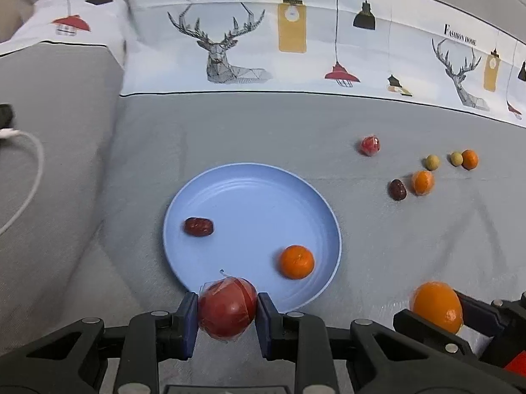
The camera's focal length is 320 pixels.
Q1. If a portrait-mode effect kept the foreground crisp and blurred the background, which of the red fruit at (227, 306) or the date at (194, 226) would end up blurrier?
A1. The date

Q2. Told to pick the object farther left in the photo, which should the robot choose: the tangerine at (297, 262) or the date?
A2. The date

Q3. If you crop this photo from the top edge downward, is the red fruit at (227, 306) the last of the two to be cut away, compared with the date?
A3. Yes

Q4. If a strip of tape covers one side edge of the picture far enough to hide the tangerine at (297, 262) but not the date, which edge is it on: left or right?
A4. Right

